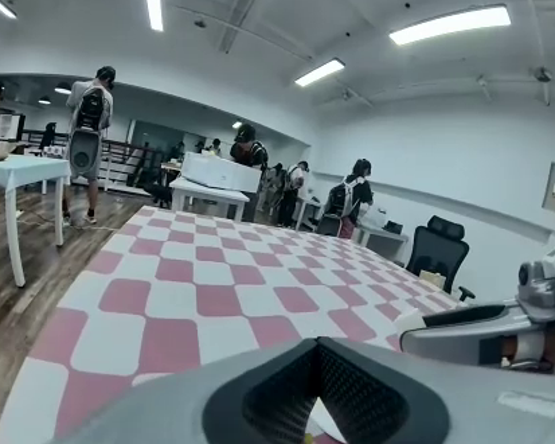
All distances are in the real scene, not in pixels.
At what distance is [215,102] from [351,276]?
454.7cm

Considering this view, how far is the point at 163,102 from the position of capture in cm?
414.4

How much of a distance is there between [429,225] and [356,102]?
345.7 cm

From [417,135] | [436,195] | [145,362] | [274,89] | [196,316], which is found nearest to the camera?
[145,362]

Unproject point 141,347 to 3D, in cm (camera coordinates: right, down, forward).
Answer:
(-14.9, 12.8, 17.8)

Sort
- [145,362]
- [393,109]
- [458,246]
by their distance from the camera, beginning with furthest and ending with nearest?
[393,109] → [458,246] → [145,362]

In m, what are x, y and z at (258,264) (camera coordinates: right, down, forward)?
(-0.045, 0.098, 0.468)

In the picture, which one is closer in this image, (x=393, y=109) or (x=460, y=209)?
(x=460, y=209)

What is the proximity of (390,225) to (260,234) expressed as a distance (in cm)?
244.9

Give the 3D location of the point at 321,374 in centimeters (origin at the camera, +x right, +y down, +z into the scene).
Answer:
(2.1, 7.9, 8.6)

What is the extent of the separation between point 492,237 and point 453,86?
7.040 feet

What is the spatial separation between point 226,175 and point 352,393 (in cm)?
181.6

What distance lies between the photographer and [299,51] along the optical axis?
3155 mm

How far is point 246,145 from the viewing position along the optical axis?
2054 mm

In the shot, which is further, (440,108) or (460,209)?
(440,108)

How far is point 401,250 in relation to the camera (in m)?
2.63

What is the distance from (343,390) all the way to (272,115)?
16.473ft

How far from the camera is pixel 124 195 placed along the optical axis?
3711mm

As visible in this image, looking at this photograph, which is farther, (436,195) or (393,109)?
(393,109)

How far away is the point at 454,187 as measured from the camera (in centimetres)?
203.3

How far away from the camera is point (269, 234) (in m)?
0.74

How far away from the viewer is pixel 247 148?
6.789ft

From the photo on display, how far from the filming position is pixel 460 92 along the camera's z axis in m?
1.95
